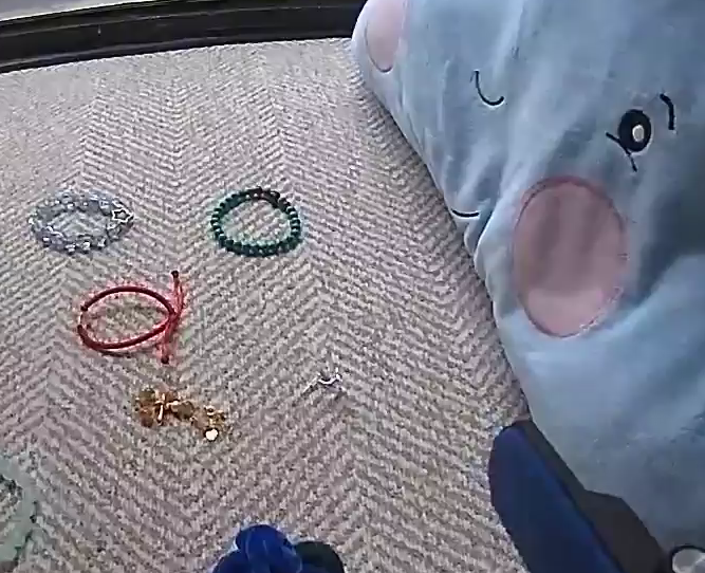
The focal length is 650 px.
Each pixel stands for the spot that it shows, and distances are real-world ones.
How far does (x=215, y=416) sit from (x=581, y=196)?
7.93 inches

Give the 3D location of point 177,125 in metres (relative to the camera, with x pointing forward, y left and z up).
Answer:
(0.494, 0.138, 0.129)

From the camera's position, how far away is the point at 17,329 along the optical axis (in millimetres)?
338

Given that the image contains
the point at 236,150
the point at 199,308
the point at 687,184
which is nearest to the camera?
the point at 687,184

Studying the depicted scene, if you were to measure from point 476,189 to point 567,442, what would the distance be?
5.99 inches

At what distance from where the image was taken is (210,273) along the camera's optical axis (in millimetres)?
382

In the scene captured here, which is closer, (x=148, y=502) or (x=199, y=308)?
(x=148, y=502)

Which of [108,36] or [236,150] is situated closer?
[236,150]

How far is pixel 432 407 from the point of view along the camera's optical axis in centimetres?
32.6

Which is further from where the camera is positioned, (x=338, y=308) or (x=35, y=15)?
(x=35, y=15)

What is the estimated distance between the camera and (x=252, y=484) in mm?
289

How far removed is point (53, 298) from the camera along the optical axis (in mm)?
357

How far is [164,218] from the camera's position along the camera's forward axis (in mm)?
415

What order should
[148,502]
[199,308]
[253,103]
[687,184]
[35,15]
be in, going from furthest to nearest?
[35,15], [253,103], [199,308], [148,502], [687,184]

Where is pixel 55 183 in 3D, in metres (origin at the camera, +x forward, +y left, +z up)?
(0.435, 0.216, 0.075)

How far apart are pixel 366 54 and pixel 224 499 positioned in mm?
345

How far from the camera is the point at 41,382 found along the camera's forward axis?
315 mm

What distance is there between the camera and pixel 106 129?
48.7cm

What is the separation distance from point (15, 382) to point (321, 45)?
0.438m

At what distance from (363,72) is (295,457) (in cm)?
32.4

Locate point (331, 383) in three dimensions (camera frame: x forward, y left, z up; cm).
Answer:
(33.3, 1.0, -5.0)

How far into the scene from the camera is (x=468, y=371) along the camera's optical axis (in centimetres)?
34.4

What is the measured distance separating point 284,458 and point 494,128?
0.202m
